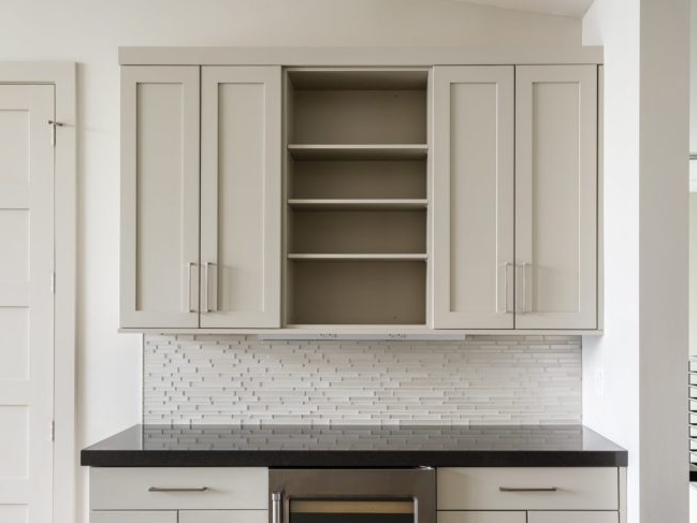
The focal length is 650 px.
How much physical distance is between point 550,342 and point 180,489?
1.64m

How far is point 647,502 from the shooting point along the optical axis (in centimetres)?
204

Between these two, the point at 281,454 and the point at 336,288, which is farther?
the point at 336,288

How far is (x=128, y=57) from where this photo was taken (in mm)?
2633

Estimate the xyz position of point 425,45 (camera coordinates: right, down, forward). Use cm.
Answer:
(34, -93, 286)

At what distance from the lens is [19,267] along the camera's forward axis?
9.30 ft

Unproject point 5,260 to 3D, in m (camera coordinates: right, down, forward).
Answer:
(-1.46, 0.00, 2.83)

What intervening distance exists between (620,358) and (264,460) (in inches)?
51.9

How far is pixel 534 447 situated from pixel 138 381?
170cm

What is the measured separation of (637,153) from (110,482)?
2.13 meters

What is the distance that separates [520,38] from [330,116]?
0.89 metres

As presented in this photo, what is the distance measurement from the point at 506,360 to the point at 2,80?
2.49 m

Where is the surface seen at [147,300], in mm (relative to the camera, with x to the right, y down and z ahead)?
(-783, 156, 2559)

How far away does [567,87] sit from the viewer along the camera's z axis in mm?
2540

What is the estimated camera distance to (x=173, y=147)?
2.60m

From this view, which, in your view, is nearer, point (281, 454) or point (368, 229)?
point (281, 454)

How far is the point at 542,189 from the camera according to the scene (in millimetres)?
2507

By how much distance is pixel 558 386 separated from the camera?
2778 millimetres

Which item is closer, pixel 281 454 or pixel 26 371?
pixel 281 454

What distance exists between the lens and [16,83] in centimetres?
291

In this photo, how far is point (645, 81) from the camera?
7.03ft
